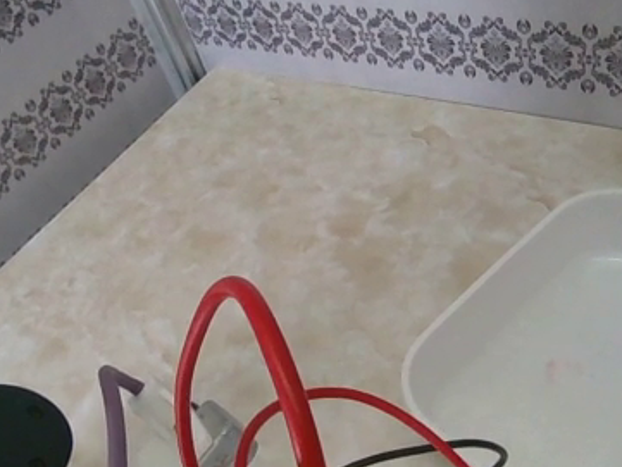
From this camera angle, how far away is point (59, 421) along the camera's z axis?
11.45 inches

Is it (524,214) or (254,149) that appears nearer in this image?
(524,214)

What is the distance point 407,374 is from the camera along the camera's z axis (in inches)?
17.44

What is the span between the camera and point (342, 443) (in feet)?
1.611

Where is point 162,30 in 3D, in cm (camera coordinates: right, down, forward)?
(-19.6, -26.9, 90.6)

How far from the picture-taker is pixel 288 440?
0.507m

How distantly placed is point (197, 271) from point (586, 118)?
405mm

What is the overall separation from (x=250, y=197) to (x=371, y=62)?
0.209 m

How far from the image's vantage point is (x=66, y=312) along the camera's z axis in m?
0.671

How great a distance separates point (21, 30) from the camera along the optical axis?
76.6 centimetres

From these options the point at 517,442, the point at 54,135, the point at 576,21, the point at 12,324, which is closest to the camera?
the point at 517,442

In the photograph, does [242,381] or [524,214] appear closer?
[242,381]

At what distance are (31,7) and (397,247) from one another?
0.500m

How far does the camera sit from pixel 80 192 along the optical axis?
815 mm

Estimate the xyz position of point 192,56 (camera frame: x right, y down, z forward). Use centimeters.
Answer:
(-16.3, -24.3, 93.7)

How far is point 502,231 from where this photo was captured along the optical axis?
59.1cm

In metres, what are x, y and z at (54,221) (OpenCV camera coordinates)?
(-0.300, -0.014, 0.790)

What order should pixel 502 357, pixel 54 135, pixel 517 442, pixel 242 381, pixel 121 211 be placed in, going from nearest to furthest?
pixel 517 442 → pixel 502 357 → pixel 242 381 → pixel 121 211 → pixel 54 135

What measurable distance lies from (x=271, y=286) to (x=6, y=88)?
1.320 ft

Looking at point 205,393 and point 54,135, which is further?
point 54,135

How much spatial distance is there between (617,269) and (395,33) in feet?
1.127

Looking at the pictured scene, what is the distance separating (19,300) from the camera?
0.704 metres

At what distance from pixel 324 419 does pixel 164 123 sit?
503 millimetres
